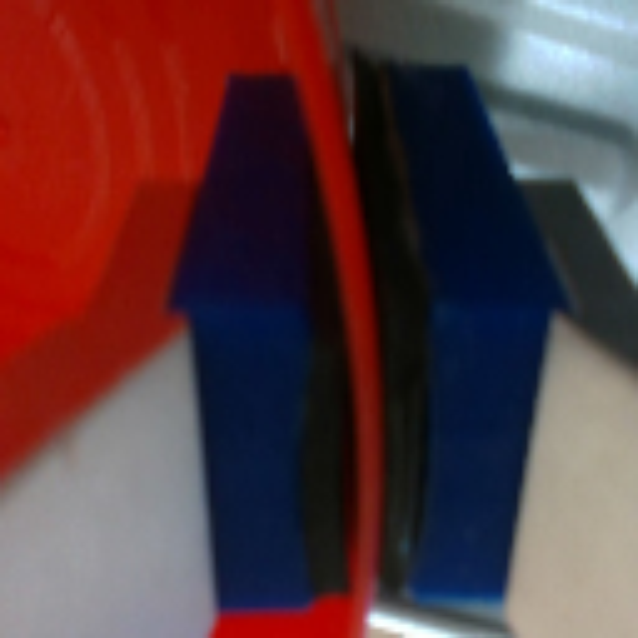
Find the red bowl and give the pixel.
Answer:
(152, 226)

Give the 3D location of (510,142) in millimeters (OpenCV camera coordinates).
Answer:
(68, -46, 219)

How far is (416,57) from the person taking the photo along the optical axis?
0.705ft

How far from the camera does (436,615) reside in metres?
0.246

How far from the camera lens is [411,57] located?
0.215 m

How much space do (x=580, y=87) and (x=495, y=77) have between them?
0.096ft

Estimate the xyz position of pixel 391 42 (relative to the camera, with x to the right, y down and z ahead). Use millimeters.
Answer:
(25, -71, 214)

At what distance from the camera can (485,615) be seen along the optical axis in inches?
9.71

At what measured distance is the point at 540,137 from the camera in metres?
0.217

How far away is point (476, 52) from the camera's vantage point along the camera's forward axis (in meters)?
0.214

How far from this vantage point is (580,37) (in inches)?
8.38

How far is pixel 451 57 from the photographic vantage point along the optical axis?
21.5 centimetres
